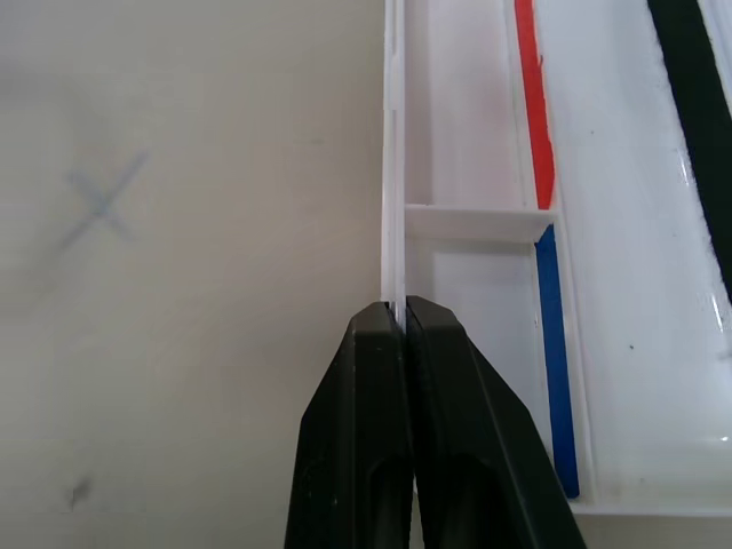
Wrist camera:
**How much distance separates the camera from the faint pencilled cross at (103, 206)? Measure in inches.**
roughly 5.2 in

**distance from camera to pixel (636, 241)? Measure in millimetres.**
roughly 114 mm

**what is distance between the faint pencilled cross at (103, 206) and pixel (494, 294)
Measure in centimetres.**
roughly 11.5 cm

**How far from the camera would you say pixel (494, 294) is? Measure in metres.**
roughly 0.112 m

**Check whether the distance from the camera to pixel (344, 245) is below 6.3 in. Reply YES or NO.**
YES

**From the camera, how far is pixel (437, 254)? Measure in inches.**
roughly 4.6 in

